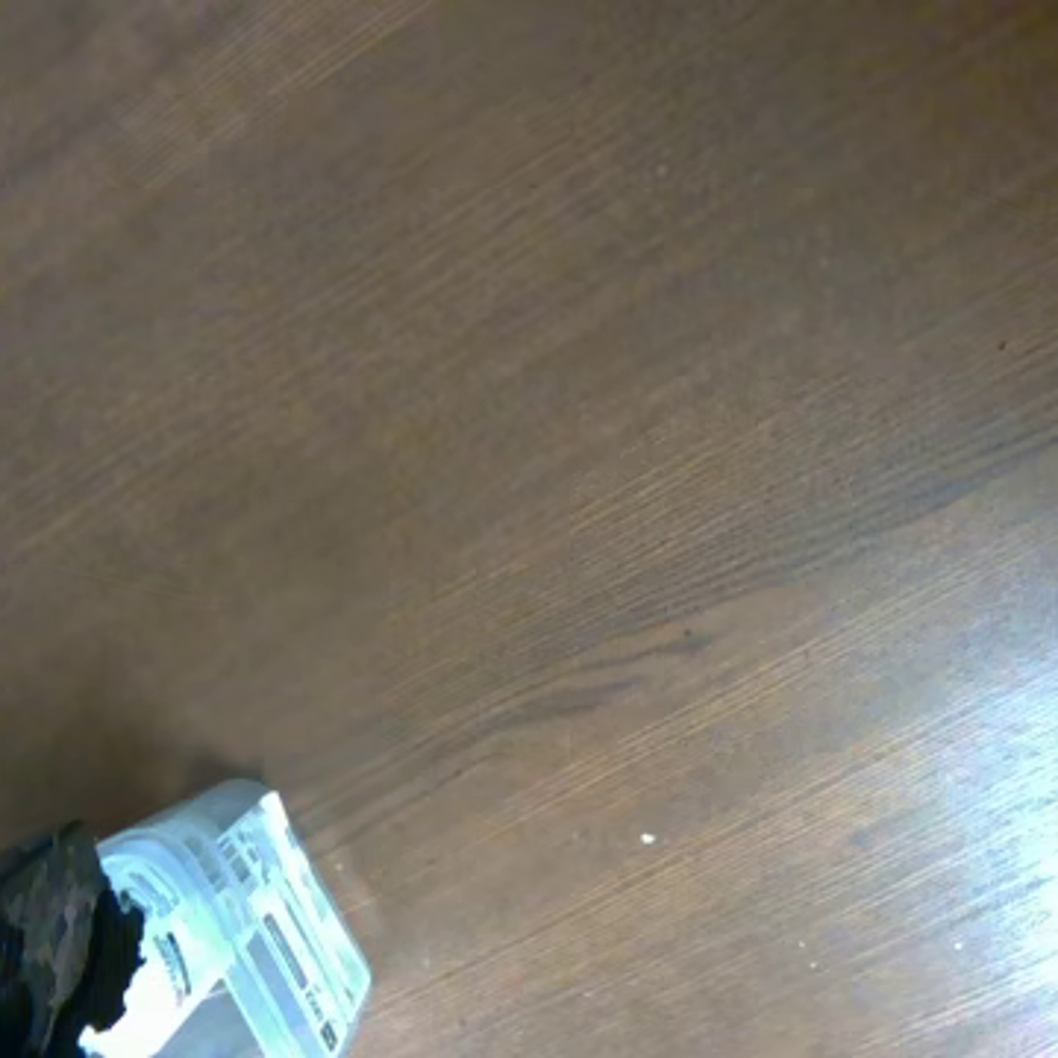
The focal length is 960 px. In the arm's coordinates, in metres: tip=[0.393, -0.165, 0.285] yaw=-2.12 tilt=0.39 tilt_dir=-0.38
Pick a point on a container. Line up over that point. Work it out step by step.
Container: pixel (254, 980)
Where the gripper would land: (615, 577)
Offset right in the picture ≈ -0.118 m
Offset up in the picture ≈ -0.129 m
Picture right, in the arm's axes = (cos(yaw), sin(yaw)) = (cos(-2.12), sin(-2.12)) = (-0.522, -0.853)
Picture up, in the arm's axes = (-sin(yaw), cos(yaw)) = (0.853, -0.522)
Move = offset right * picture right + offset up * picture up = -0.118 * (-0.522, -0.853) + (-0.129) * (0.853, -0.522) = (-0.048, 0.168) m
New position = tip + move = (0.393, -0.165) + (-0.048, 0.168) = (0.345, 0.003) m
Distance to move = sqrt((-0.048)^2 + 0.168^2) = 0.175 m
Lined up before the move (within 0.02 m)? 0.175 >= 0.02, so no
